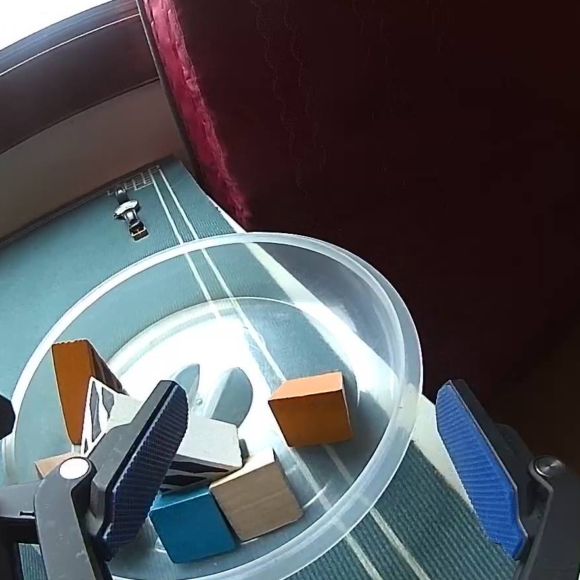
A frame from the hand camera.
Width of the wooden cube at x=310, y=409 please. [centimetres] Round it.
3
the orange rectangular block at x=76, y=361 vs the blue cube at x=193, y=531, which is further away
orange rectangular block
Camera-to-wooden cube at x=310, y=409 range? [centimetres] Round it.
16
